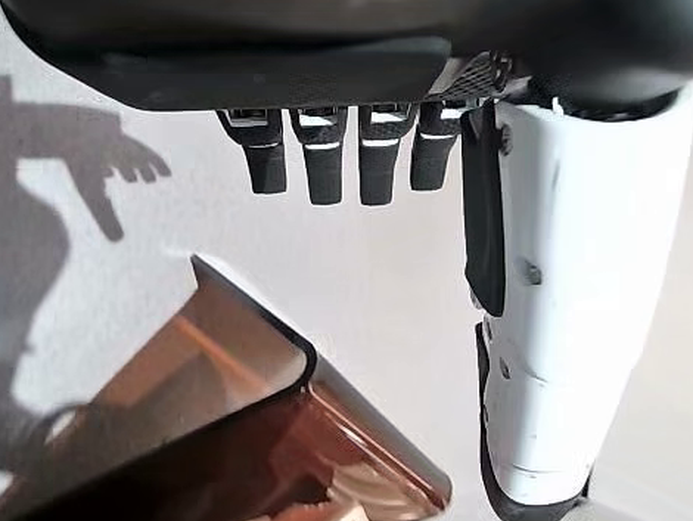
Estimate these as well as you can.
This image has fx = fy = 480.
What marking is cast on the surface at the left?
A dark shadow shaped like a robot hand and arm falls across it.
what's the real distance the spot at column 235, row 462 to the point at column 6, row 74
(Unit: cm)
Approximately 40.8 cm.
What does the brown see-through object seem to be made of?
It seems to be made of tinted, translucent plastic.
Let me know the depth of the spot at column 235, row 462. (Unit: cm)
Approximately 38.0 cm.
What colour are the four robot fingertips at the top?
Black or dark grey
